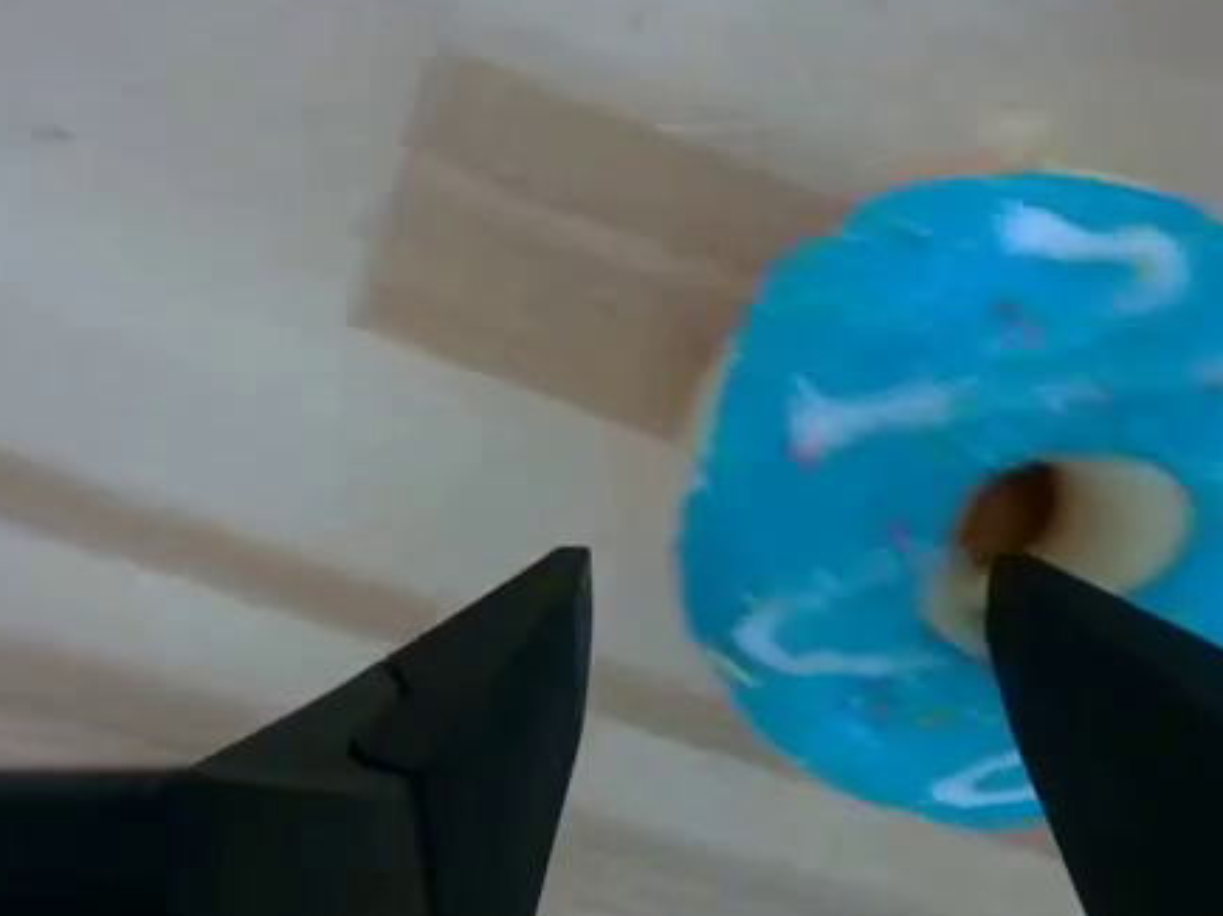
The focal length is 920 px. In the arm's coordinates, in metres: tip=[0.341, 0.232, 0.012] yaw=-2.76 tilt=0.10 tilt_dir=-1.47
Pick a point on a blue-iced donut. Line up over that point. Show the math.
Blue-iced donut: pixel (1029, 317)
Going straight down, the gripper lands at: (797, 588)
Gap right in the picture ≈ 0.022 m
Gap up in the picture ≈ 0.033 m
Picture right, in the arm's axes = (cos(yaw), sin(yaw)) = (cos(-2.76), sin(-2.76)) = (-0.928, -0.372)
Picture up, in the arm's axes = (-sin(yaw), cos(yaw)) = (0.372, -0.928)
Move = gap right × picture right + gap up × picture up = 0.022 × (-0.928, -0.372) + 0.033 × (0.372, -0.928) = (-0.008, -0.039) m
Target = tip + move = (0.341, 0.232) + (-0.008, -0.039) = (0.333, 0.193) m
Distance to move = √((-0.008)² + (-0.039)²) = 0.040 m
Lined up before the move (within 0.02 m)? 0.040 ≥ 0.02, so no
